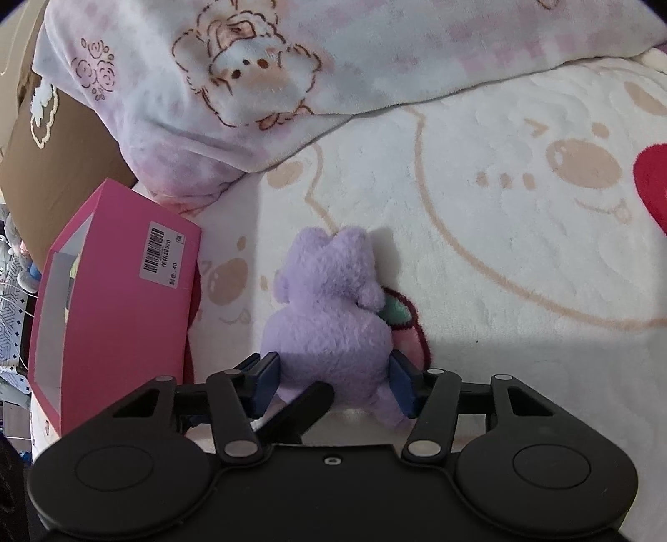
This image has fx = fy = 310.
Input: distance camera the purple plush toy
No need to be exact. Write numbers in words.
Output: One hundred thirty-five millimetres
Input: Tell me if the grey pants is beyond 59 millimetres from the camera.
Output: Not found
